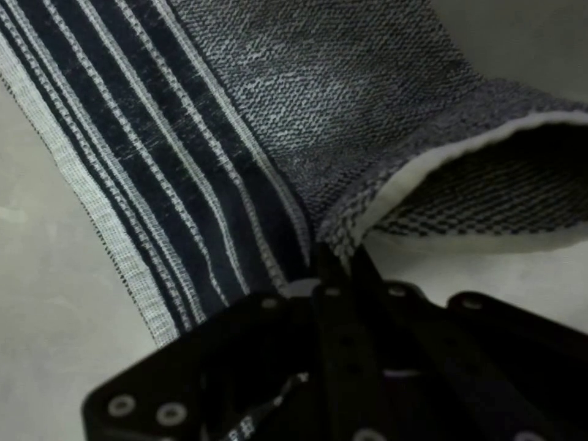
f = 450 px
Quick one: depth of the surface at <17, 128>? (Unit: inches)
Looks like 11.2 in.
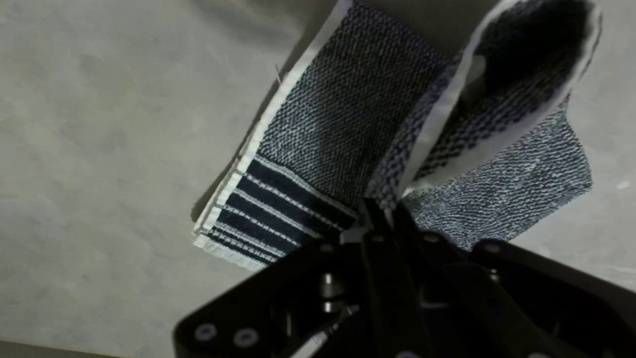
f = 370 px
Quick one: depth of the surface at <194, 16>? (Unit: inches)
Looks like 9.7 in.
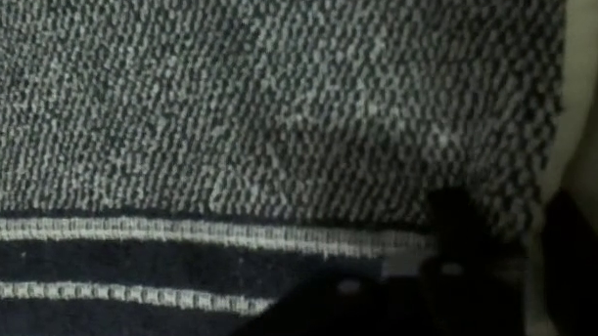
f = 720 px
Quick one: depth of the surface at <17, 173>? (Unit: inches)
Looks like 8.8 in.
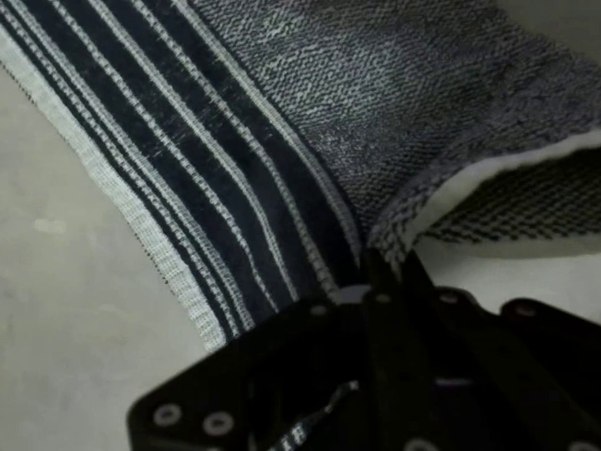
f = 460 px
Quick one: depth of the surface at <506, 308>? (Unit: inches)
Looks like 4.8 in.
